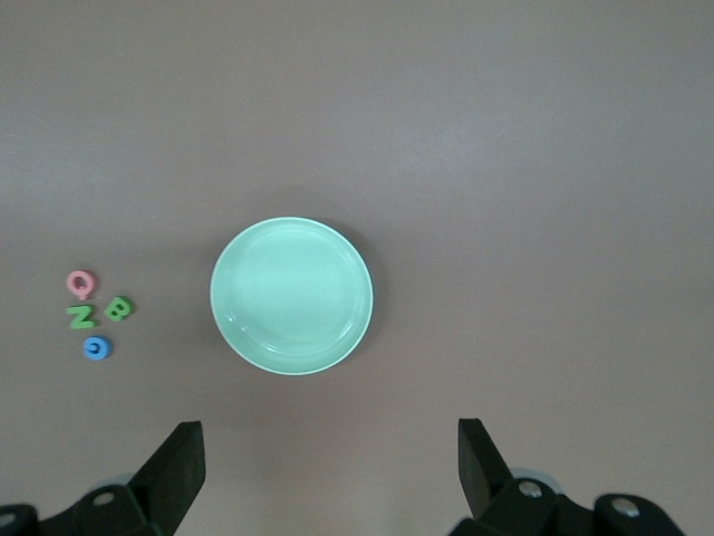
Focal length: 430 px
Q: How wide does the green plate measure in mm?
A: about 197 mm
